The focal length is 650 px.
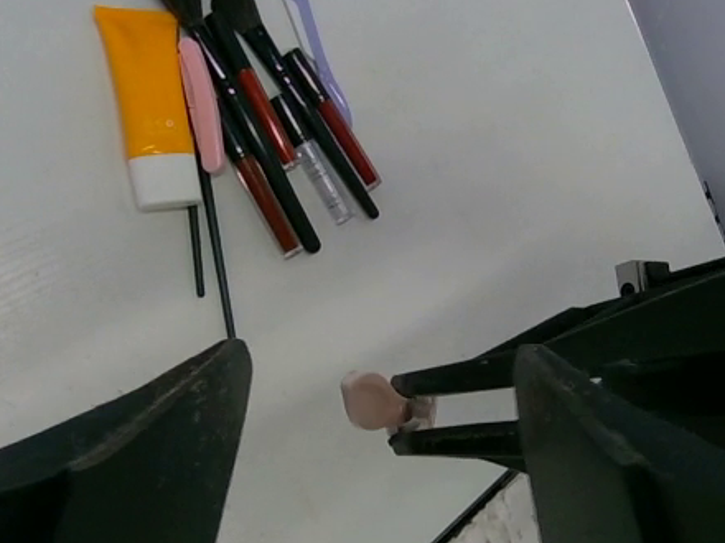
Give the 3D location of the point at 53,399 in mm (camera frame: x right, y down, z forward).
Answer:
(-154, 64, 330)

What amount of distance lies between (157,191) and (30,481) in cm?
30.2

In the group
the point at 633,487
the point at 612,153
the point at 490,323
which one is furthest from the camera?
the point at 612,153

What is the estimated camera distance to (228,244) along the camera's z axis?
387 mm

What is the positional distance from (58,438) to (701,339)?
13.0 centimetres

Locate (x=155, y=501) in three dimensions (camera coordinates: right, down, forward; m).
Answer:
(-0.031, 0.034, 0.098)

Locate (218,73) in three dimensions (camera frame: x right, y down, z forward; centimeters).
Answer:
(-8.4, -11.7, 38.7)

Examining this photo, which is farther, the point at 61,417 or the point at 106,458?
the point at 61,417

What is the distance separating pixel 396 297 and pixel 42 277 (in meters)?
0.213

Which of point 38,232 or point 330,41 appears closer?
point 38,232

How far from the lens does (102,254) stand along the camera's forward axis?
351mm

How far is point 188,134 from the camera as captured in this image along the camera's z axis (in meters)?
0.368

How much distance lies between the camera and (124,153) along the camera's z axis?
14.34 inches

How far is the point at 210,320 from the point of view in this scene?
37.4 cm

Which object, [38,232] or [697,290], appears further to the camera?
[38,232]

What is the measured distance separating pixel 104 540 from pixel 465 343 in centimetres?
39.7

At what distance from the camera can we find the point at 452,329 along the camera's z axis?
459 millimetres

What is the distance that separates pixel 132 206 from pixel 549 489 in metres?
0.307

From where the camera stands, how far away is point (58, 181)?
346mm

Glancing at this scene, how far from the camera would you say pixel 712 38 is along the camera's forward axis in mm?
634

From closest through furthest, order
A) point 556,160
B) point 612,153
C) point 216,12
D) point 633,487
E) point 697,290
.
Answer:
point 633,487 < point 697,290 < point 216,12 < point 556,160 < point 612,153

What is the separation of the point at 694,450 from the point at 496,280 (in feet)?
1.346

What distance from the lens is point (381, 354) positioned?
0.427 m
